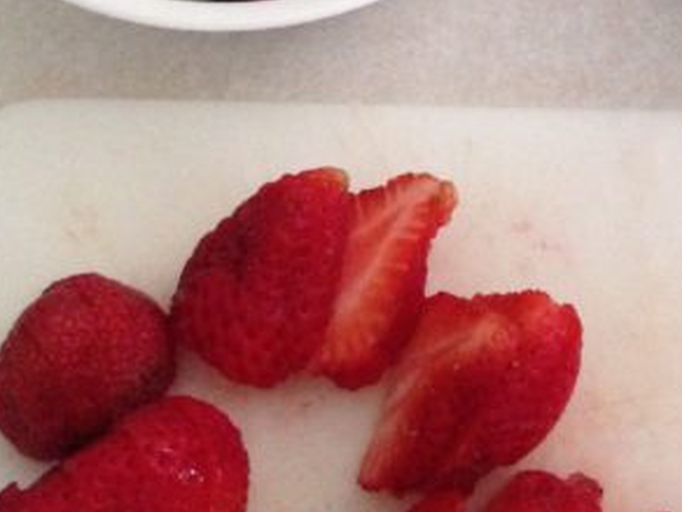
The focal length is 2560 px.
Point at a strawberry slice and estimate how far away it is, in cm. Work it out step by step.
Position in the image: (472, 389)
Endpoints: (363, 487), (566, 302)
Apparent span = √((566 − 363)² + (487 − 302)²) = 275 px
Real span ≈ 4.7 cm
Depth = focal length × real span / apparent span = 2560 × 4.7 / 275 = 43.8 cm
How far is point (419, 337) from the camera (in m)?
0.445
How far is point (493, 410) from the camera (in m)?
0.432
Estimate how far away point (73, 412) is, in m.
0.433
